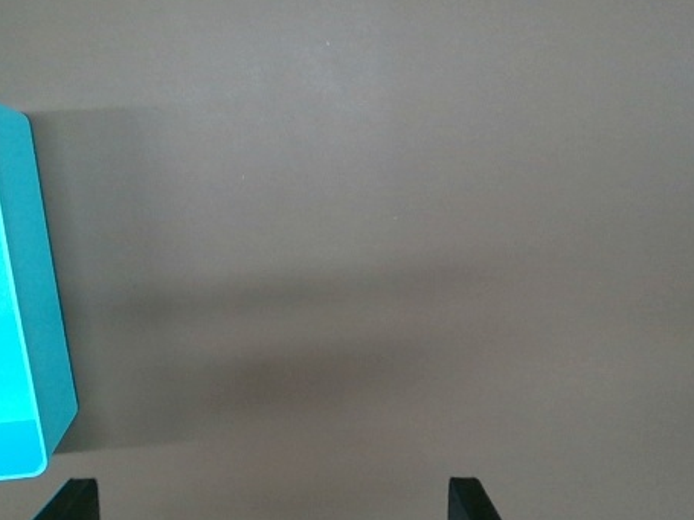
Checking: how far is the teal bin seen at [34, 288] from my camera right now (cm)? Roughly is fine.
50 cm.

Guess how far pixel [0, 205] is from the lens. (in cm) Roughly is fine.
44 cm.

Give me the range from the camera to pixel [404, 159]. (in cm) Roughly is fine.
56 cm.

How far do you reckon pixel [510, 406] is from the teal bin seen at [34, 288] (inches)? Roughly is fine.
19 in.

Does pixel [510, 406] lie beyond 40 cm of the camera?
Yes.

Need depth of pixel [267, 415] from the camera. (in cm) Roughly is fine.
60 cm.

